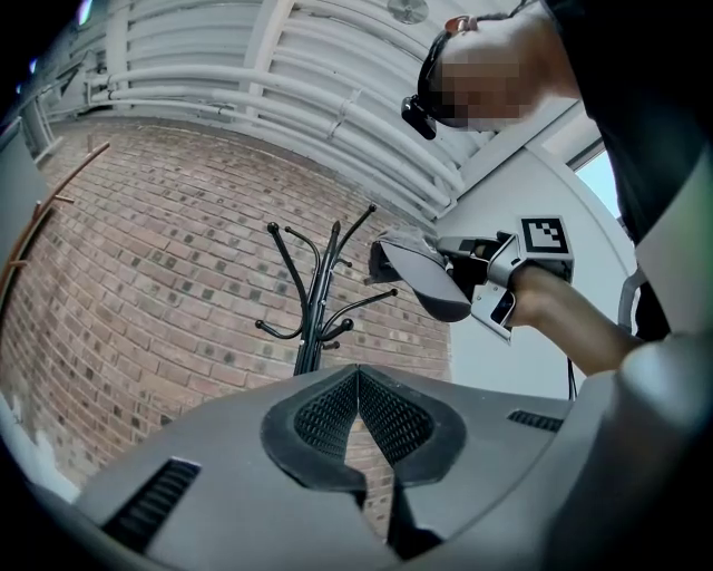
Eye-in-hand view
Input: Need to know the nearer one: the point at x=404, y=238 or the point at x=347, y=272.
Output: point at x=404, y=238
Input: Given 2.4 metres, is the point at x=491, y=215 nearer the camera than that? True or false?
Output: True.
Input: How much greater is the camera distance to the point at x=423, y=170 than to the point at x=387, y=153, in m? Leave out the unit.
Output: 0.344
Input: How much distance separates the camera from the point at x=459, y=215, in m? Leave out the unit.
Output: 1.316
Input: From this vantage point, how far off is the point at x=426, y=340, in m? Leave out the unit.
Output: 0.898
